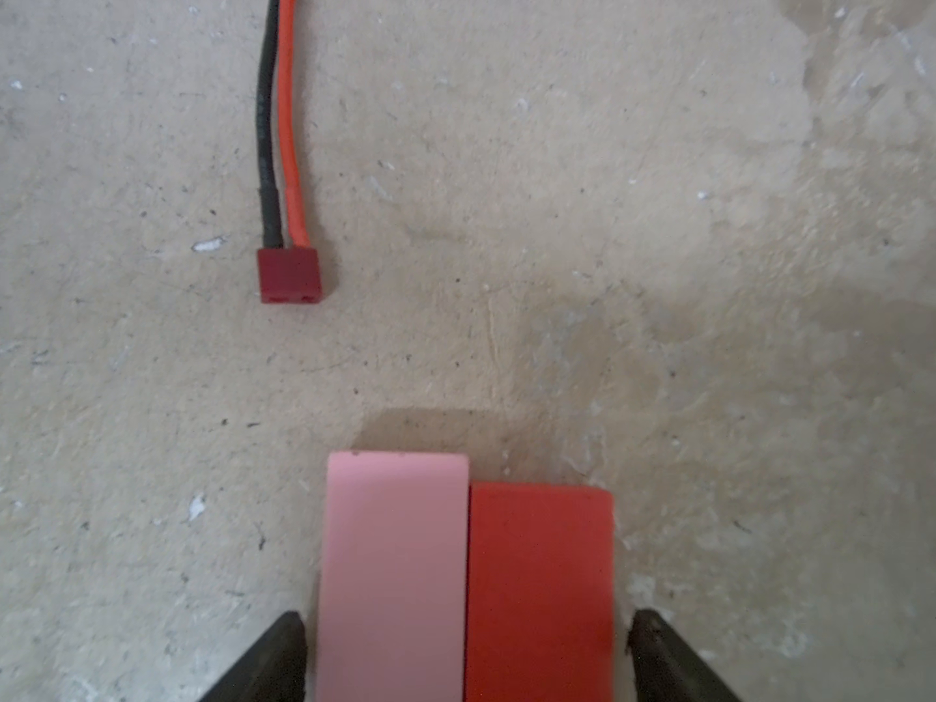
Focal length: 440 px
Input: I want a half-size crop that includes the dark red plug. Which half do I discard, left or right?
Output: right
Input: Sweeping a vertical line from the image's left edge toward its right, would it reach the dark red plug before the red bar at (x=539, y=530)?
Output: yes
Input: After a quarter turn clockwise of the image, which of the red bar or the dark red plug lies closer to the right edge?
Output: the dark red plug
Input: Reading the picture upward from its lower edge, which comes last, the dark red plug or the red bar?
Output: the dark red plug
